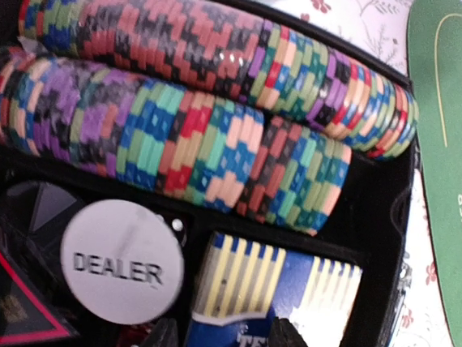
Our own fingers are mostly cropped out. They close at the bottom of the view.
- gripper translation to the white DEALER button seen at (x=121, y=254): left 4 cm, up 3 cm and forward 1 cm
